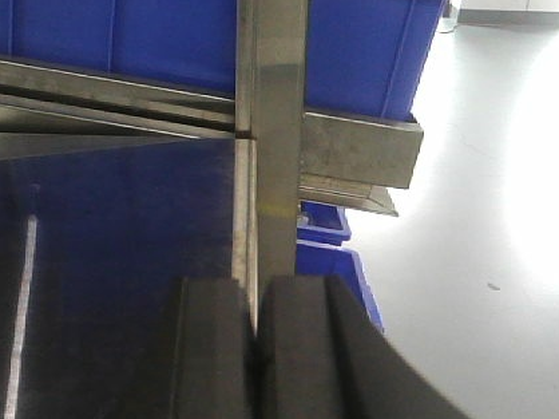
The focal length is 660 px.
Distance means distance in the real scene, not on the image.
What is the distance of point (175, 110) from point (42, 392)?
373mm

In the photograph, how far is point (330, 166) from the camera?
701mm

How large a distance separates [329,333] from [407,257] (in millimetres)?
2027

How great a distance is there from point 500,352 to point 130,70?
140.7 cm

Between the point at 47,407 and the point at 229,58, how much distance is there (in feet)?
1.363

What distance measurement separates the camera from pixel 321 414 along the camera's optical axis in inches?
3.42

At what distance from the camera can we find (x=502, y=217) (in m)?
2.356

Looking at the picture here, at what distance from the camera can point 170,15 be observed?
610 mm

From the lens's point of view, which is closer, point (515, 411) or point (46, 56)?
point (46, 56)

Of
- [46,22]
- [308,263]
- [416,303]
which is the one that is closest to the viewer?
[46,22]

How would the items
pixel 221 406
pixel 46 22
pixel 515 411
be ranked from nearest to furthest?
pixel 221 406 < pixel 46 22 < pixel 515 411

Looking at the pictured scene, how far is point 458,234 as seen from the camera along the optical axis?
2240mm

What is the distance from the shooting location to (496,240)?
2.225 metres

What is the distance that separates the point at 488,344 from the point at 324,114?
4.125ft

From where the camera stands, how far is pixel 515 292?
1.962 meters

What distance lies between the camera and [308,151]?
690 millimetres

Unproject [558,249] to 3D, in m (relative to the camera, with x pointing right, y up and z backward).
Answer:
(0.887, -0.124, -2.186)

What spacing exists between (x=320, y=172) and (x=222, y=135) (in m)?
0.114

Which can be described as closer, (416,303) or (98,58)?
(98,58)

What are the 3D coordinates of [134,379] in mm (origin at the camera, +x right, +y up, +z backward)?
(-19, -22, -90)

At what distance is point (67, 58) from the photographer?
1.951 ft

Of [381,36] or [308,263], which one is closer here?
[381,36]

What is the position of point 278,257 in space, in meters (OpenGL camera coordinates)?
(-0.001, -0.048, -0.667)
